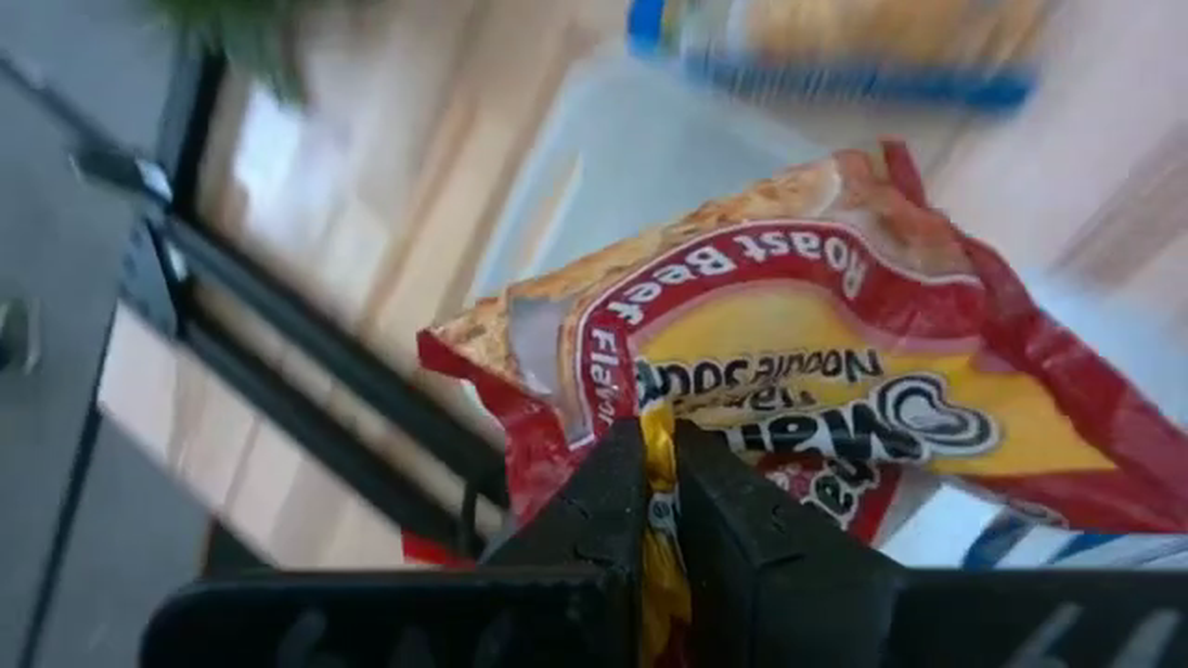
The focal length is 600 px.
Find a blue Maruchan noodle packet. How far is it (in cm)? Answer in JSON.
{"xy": [938, 52], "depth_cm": 22.0}
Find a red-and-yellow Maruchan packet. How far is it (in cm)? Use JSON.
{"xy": [830, 331], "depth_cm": 11.2}
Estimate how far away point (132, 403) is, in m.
0.399
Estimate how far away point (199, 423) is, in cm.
37.6
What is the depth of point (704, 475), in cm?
8.0
